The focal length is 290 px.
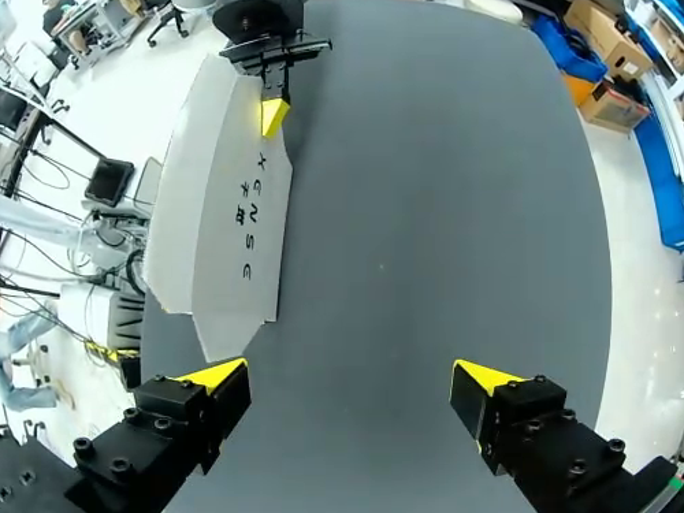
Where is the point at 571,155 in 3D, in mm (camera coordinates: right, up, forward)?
(388, 172, 351)

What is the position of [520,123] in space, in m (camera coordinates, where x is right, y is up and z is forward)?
(0.289, 0.216, 0.366)

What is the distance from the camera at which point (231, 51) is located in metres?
0.232

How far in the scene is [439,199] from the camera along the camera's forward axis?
34.8 cm

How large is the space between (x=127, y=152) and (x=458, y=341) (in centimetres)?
192.4

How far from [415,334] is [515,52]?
23.04 inches

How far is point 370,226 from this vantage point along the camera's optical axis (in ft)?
1.134

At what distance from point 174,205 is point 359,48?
1.449 feet

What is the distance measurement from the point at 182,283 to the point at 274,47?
9.26 inches

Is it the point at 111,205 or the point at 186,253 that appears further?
the point at 111,205

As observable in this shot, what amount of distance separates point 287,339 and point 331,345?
0.171 ft

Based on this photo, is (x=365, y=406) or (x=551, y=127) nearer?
(x=365, y=406)

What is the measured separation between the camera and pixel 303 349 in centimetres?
32.2

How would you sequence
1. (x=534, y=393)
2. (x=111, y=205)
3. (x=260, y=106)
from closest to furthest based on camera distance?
(x=534, y=393) → (x=260, y=106) → (x=111, y=205)

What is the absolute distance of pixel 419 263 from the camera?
0.334m

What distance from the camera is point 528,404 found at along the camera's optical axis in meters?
0.060

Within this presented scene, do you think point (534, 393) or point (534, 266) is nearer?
point (534, 393)

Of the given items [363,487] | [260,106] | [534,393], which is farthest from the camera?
[363,487]

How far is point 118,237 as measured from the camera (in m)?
0.988

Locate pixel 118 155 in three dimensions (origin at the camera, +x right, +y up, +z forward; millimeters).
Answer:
(-1424, 640, 1335)

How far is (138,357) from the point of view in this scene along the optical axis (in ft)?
3.260

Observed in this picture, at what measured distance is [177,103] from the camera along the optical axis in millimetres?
1367

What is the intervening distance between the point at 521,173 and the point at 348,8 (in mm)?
482
